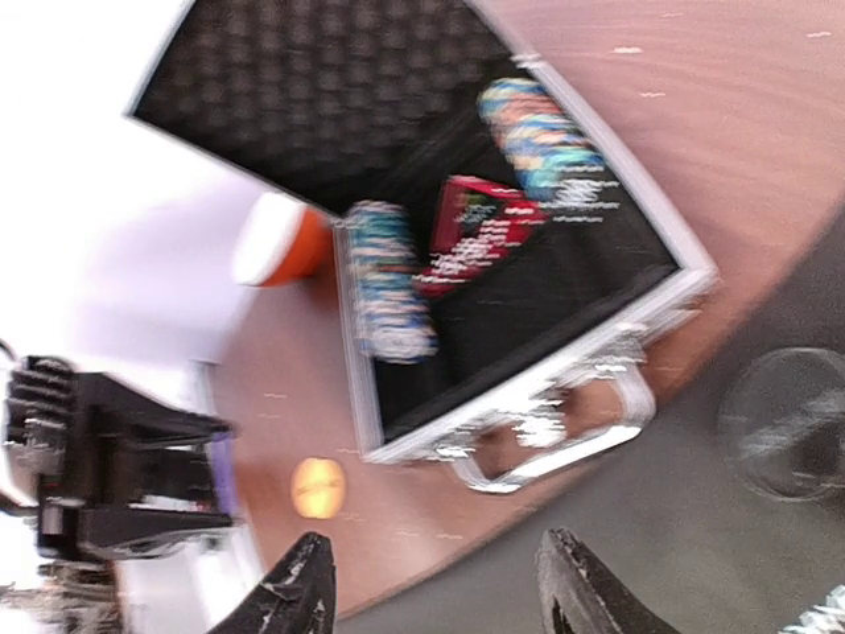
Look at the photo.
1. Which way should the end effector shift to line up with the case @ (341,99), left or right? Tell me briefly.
The case @ (341,99) is positioned to the gripper's left.
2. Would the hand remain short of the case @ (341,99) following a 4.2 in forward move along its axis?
Yes
